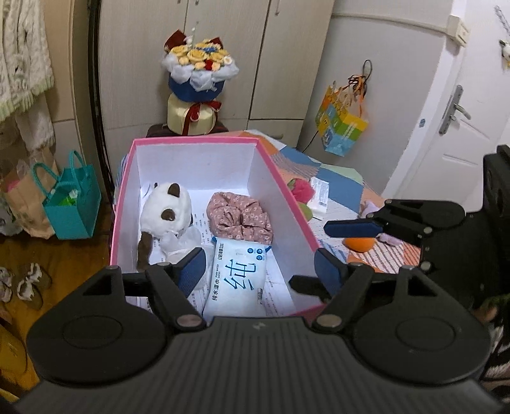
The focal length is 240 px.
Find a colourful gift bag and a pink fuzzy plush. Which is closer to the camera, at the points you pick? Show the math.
Colourful gift bag: pixel (338, 127), depth: about 85.9 cm
Pink fuzzy plush: pixel (302, 190), depth: about 42.7 cm
Compare the depths: 42.7 < 85.9
Answer: pink fuzzy plush
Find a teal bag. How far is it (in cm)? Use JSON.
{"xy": [68, 197], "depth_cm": 78.4}
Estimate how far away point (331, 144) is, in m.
0.920
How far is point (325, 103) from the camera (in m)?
0.992
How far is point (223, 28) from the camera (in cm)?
79.4
